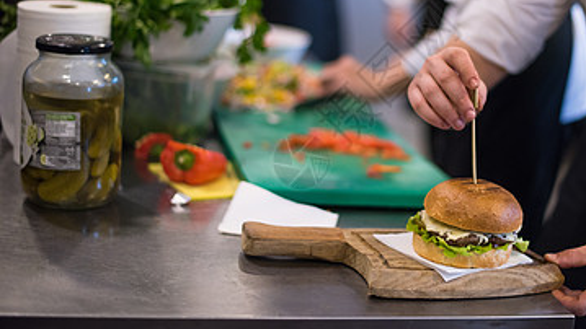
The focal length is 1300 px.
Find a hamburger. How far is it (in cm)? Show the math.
Pixel: (467, 223)
Opposite edges: (407, 227), (521, 222)
Apparent span = sqrt((521 - 407)**2 + (227 - 222)**2) = 114 px
Physical span ~ 11.7 cm
Distance = focal length * physical span / apparent span = 1300 * 11.7 / 114 = 133.4 cm
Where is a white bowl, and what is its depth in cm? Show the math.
Pixel: (190, 44)
Opposite edges: (126, 57), (234, 21)
Apparent span = sqrt((234 - 126)**2 + (57 - 21)**2) = 114 px
Physical span ~ 15.2 cm
Distance = focal length * physical span / apparent span = 1300 * 15.2 / 114 = 173.3 cm
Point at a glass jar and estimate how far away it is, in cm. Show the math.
Pixel: (72, 122)
Opposite edges: (69, 207), (74, 35)
Apparent span = sqrt((74 - 69)**2 + (207 - 35)**2) = 172 px
Physical span ~ 18.9 cm
Distance = focal length * physical span / apparent span = 1300 * 18.9 / 172 = 142.8 cm
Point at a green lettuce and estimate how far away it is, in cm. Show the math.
Pixel: (454, 250)
Opposite edges: (405, 227), (524, 251)
Apparent span = sqrt((524 - 405)**2 + (251 - 227)**2) = 121 px
Physical span ~ 12.8 cm
Distance = focal length * physical span / apparent span = 1300 * 12.8 / 121 = 137.5 cm
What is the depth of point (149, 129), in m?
1.733
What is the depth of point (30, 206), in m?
1.459
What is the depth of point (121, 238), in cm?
139.2
